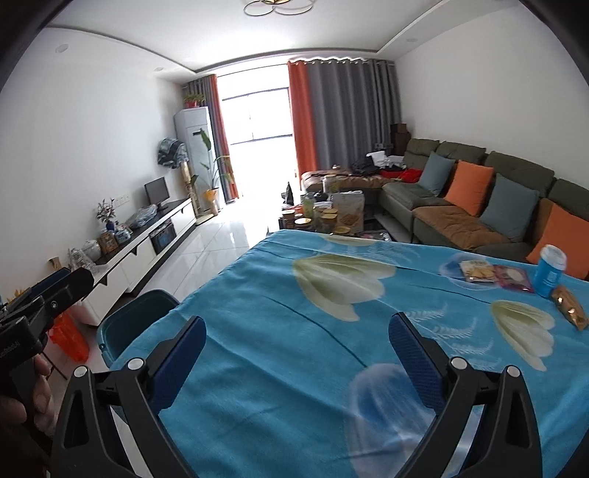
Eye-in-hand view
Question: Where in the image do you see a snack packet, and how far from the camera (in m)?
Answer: x=476, y=271, 0.3 meters

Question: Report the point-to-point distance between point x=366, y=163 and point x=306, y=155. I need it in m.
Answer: 1.2

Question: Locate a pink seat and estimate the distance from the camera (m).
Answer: pink seat not visible

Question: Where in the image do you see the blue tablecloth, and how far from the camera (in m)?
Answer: x=294, y=316, 0.3 meters

